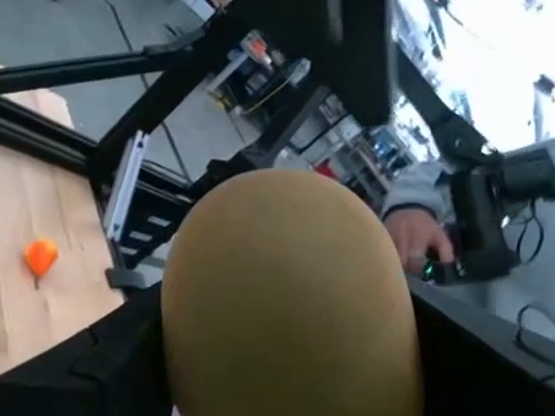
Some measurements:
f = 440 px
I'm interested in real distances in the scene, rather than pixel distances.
point [321, 143] → point [232, 403] length: 351.1cm
point [4, 366] z distance from camera: 33.9cm
straight-line distance point [86, 154] to point [524, 0]: 294.3cm
nearer to lens (point [321, 143] / point [333, 208]): point [333, 208]
farther object (point [86, 154] | point [524, 0]): point [524, 0]
